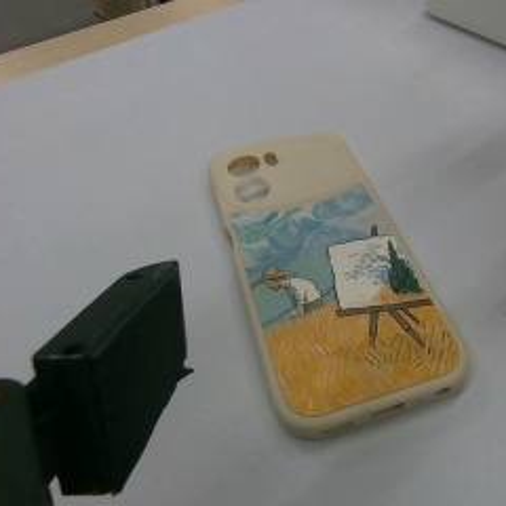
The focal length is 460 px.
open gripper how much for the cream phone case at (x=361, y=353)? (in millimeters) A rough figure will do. 81 millimeters
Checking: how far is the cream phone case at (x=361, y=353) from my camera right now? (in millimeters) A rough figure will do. 181 millimeters
